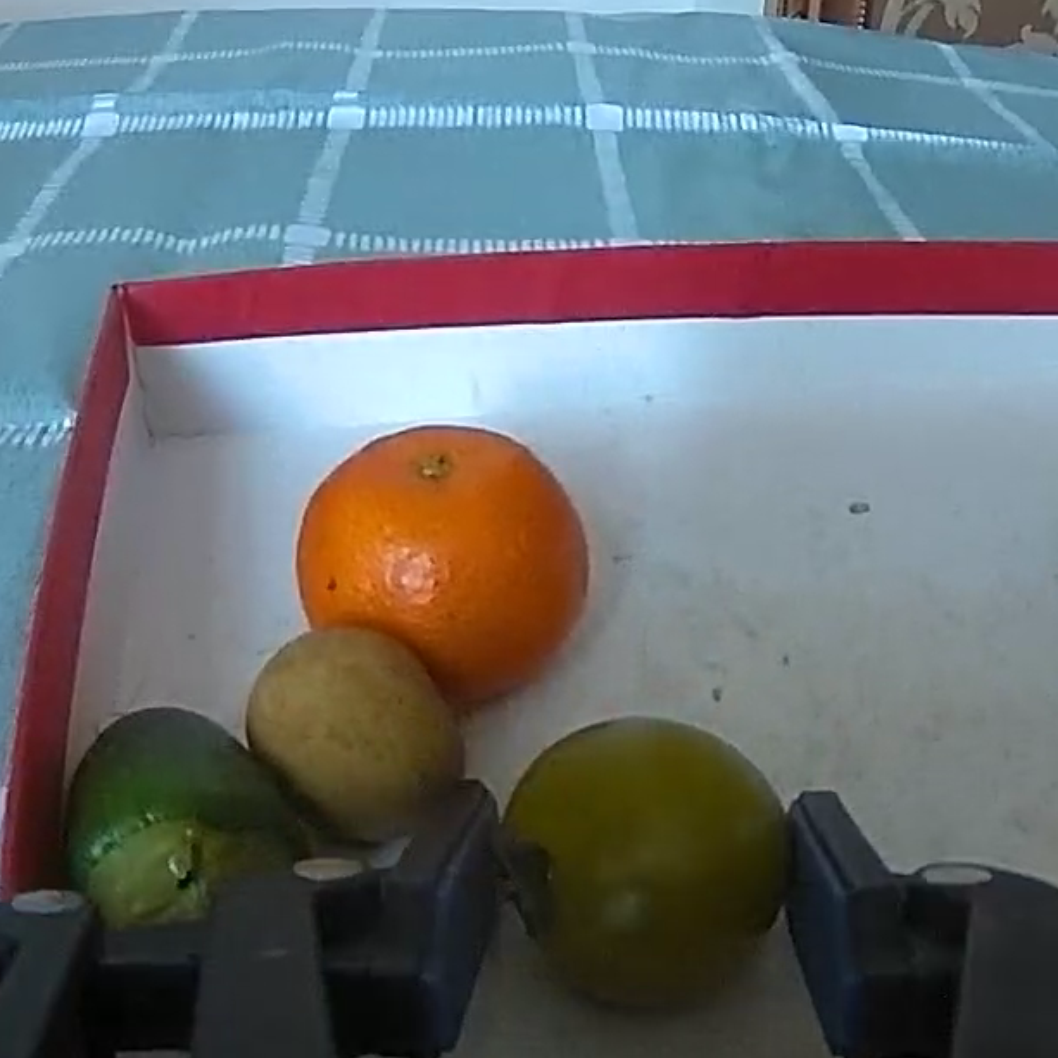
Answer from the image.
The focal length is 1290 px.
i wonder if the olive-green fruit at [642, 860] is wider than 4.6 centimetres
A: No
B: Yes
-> A: No
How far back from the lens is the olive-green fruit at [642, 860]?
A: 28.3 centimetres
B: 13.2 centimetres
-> B: 13.2 centimetres
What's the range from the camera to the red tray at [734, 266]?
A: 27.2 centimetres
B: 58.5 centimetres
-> A: 27.2 centimetres
